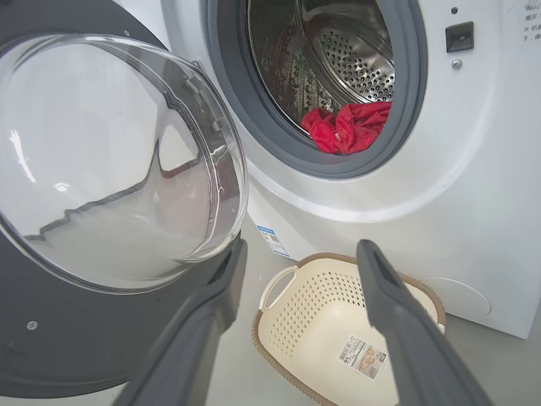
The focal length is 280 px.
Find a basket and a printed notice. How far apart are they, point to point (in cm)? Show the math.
Basket: pixel (317, 341), depth ≈ 60.0 cm
Printed notice: pixel (359, 354), depth ≈ 54.2 cm
Offset in the image plane ≈ 7.8 cm
Depth offset = 60.0 - 54.2 = 5.8 cm
Distance = √(offset in the image plane² + depth offset²) = √(7.8² + 5.8²) = 9.7 cm
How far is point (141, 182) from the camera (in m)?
0.27
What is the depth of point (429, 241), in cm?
40.8
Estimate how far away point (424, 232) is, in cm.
40.1
